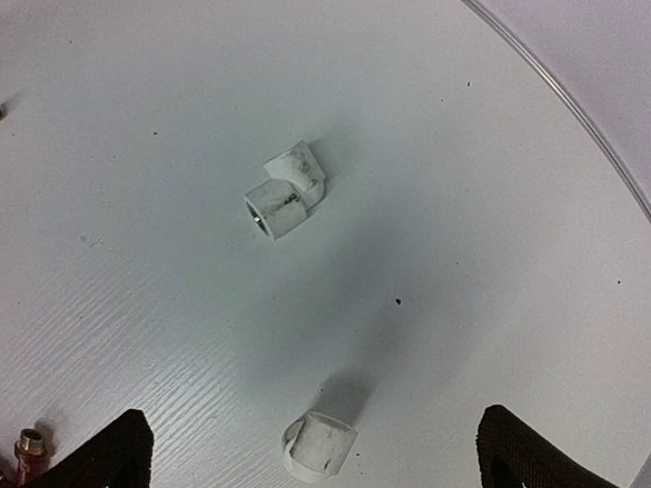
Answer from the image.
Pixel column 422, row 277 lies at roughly 28.9 cm from the camera.
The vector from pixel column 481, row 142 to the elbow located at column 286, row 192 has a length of 19.3 cm.
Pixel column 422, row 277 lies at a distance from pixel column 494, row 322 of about 7.6 cm.
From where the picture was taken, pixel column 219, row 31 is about 30.8 cm away.
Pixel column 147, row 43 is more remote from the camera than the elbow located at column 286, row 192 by 4.7 cm.
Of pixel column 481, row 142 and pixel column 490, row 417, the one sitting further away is pixel column 481, row 142.
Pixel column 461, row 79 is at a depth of 33.5 cm.
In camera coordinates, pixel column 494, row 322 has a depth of 29.1 cm.
